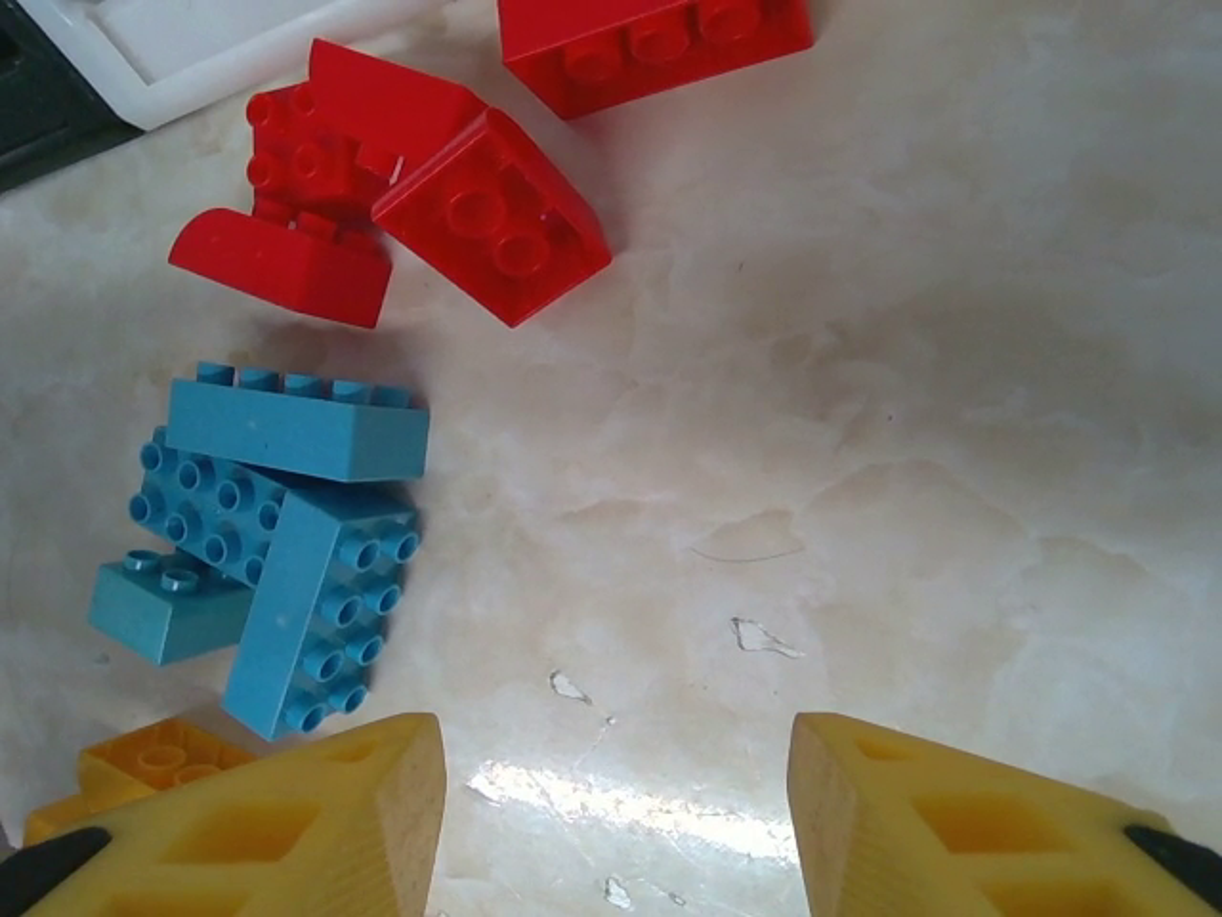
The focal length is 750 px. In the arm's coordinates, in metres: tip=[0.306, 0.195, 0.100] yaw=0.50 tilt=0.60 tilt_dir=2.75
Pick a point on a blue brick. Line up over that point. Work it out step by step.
Blue brick: pixel (302, 425)
Where the gripper would land: (764, 618)
Error right in the image ≈ -0.107 m
Error up in the image ≈ 0.046 m
Image right, in the arm's axes = (cos(yaw), sin(yaw)) = (cos(0.50), sin(0.50)) = (0.878, 0.479)
Image up, in the arm's axes = (-sin(yaw), cos(yaw)) = (-0.479, 0.878)
Move = error right · image right + error up · image up = -0.107 · (0.878, 0.479) + 0.046 · (-0.479, 0.878) = (-0.116, -0.011) m
Goal = tip + move = (0.306, 0.195) + (-0.116, -0.011) = (0.190, 0.184) m
Distance to move = √((-0.116)² + (-0.011)²) = 0.117 m
Already lined up (within 0.02 m)? 0.117 ≥ 0.02, so no
